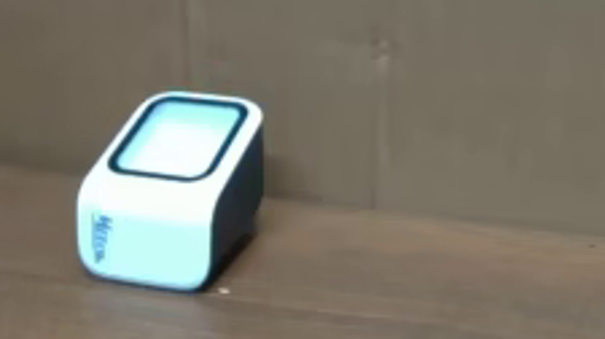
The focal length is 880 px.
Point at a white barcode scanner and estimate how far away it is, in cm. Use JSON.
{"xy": [173, 186], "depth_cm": 52.2}
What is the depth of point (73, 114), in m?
0.697
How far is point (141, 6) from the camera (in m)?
0.644
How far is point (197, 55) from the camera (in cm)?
64.8
